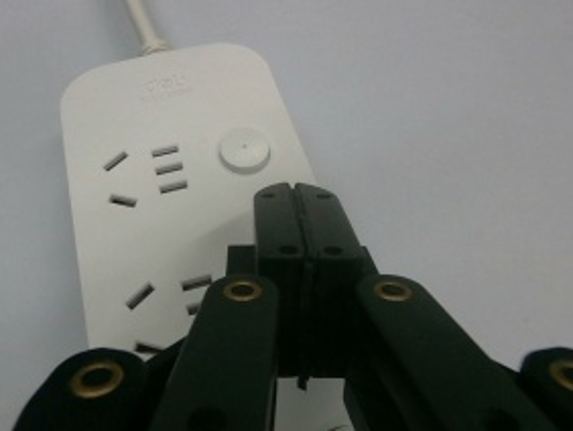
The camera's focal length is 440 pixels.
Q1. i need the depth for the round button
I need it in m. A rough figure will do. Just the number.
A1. 0.13

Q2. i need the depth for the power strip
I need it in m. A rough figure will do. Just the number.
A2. 0.13

